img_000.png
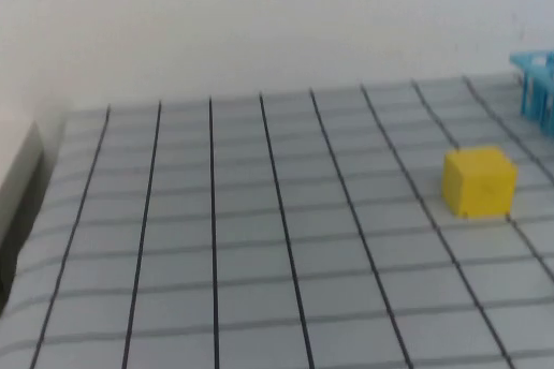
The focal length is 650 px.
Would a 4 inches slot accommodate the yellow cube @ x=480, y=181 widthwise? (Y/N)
Y
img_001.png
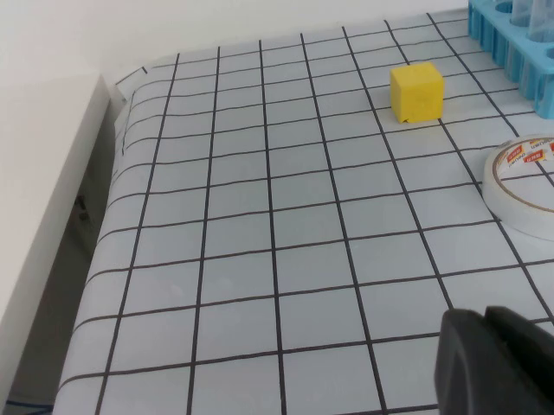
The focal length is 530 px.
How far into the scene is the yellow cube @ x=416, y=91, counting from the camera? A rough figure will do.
17 inches
